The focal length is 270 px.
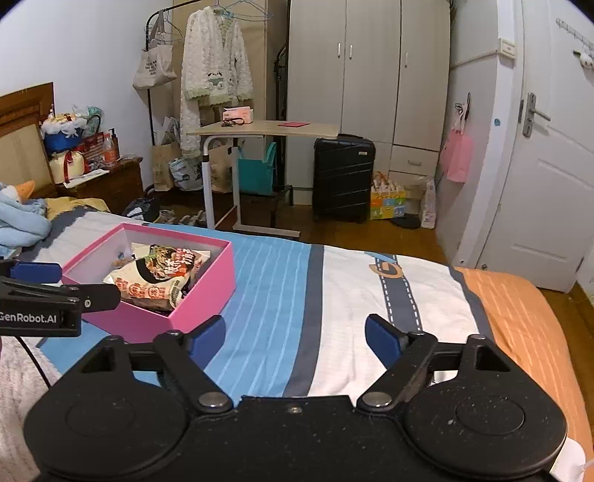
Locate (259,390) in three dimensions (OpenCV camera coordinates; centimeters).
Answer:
(-4.6, 18.4, 34.8)

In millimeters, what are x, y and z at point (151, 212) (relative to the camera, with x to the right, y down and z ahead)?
(-676, -213, 1188)

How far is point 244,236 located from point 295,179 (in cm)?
122.4

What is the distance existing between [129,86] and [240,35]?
0.789 m

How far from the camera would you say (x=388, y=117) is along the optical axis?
1.530 meters

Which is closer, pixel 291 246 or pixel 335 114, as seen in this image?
pixel 291 246

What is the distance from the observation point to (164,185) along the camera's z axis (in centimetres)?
173.7

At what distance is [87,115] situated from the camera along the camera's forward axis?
97.7 cm

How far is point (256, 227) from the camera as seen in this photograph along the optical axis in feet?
5.076

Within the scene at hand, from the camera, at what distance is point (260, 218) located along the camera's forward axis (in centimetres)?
167.0

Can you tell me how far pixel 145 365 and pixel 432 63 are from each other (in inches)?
77.53

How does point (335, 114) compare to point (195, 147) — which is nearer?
point (195, 147)

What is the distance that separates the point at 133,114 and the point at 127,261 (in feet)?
5.125

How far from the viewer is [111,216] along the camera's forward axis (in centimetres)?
80.7

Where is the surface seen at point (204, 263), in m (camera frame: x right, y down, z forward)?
(-0.159, 0.011, 0.484)

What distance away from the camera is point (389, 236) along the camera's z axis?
1628 millimetres

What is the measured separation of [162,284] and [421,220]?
5.798ft

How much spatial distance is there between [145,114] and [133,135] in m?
0.197

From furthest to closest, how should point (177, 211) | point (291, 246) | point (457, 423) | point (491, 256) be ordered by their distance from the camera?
1. point (177, 211)
2. point (491, 256)
3. point (291, 246)
4. point (457, 423)

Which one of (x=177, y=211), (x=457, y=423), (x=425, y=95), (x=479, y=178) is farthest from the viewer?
(x=177, y=211)

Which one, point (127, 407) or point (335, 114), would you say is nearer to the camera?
point (127, 407)

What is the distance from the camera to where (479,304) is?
471mm

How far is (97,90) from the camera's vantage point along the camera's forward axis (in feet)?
3.549
